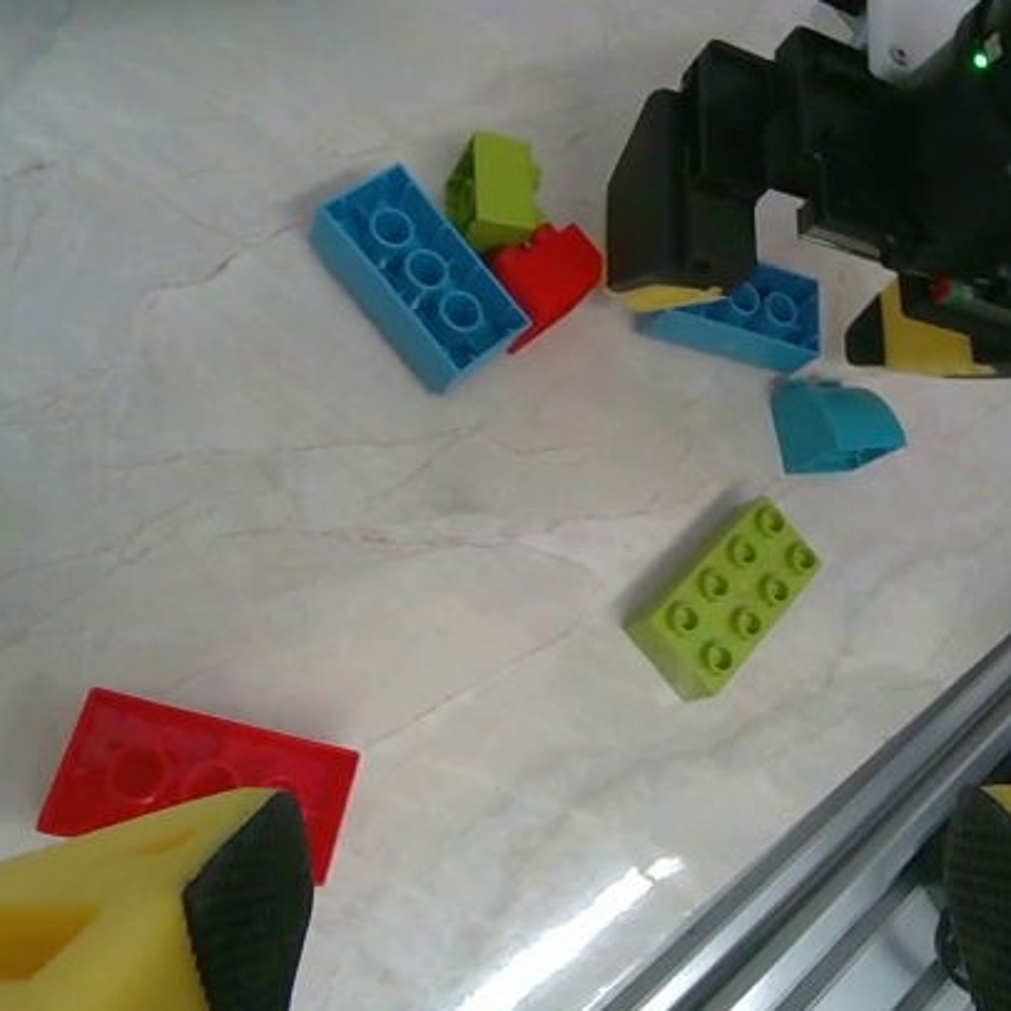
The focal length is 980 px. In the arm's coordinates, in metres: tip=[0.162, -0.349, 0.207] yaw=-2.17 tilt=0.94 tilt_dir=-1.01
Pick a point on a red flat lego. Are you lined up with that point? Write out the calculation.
Red flat lego: at (200, 768)
Spot straight below the gripper: (278, 854)
Offset right in the image ≈ -0.024 m
Offset up in the image ≈ 0.019 m
Image right, in the arm's axes = (cos(yaw), sin(yaw)) = (cos(-2.17), sin(-2.17)) = (-0.564, -0.826)
Image up, in the arm's axes = (-sin(yaw), cos(yaw)) = (0.826, -0.564)
Move = offset right * image right + offset up * image up = -0.024 * (-0.564, -0.826) + 0.019 * (0.826, -0.564) = (0.029, 0.009) m
Target = tip + move = (0.162, -0.349) + (0.029, 0.009) = (0.191, -0.340) m
Distance to move = sqrt(0.029^2 + 0.009^2) = 0.030 m
Lined up (within 0.02 m)? 0.030 >= 0.02, so no
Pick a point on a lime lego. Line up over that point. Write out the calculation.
Lime lego: at (723, 598)
Spot straight below the gripper: (278, 854)
Offset right in the image ≈ 0.120 m
Offset up in the image ≈ 0.074 m
Image right, in the arm's axes = (cos(yaw), sin(yaw)) = (cos(-2.17), sin(-2.17)) = (-0.564, -0.826)
Image up, in the arm's axes = (-sin(yaw), cos(yaw)) = (0.826, -0.564)
Move = offset right * image right + offset up * image up = 0.120 * (-0.564, -0.826) + 0.074 * (0.826, -0.564) = (-0.007, -0.141) m
Target = tip + move = (0.162, -0.349) + (-0.007, -0.141) = (0.155, -0.490) m
Distance to move = sqrt((-0.007)^2 + (-0.141)^2) = 0.141 m
Lined up already (within 0.02 m)? 0.141 >= 0.02, so no
